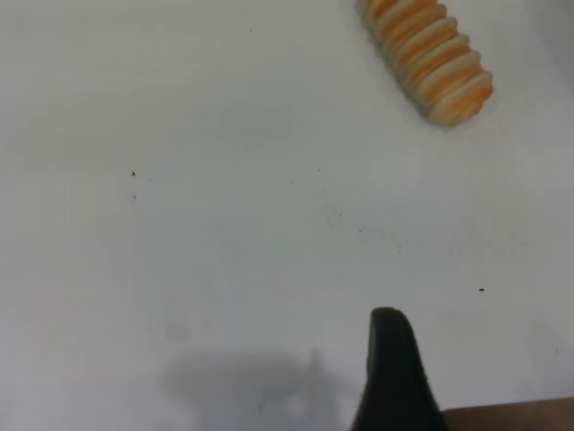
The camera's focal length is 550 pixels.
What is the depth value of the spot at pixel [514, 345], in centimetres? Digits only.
42.7
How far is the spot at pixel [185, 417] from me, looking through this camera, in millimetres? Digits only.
404
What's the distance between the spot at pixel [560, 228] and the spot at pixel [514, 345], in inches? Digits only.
4.1
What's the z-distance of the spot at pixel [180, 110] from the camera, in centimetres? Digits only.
46.1
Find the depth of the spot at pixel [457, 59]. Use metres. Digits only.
0.437
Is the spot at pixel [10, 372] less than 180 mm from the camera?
no
